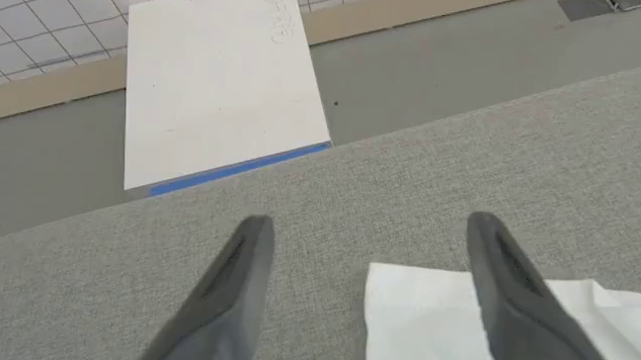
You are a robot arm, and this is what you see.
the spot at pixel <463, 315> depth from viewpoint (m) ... 0.185
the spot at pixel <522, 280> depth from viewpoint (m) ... 0.087
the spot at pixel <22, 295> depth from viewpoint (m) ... 0.233
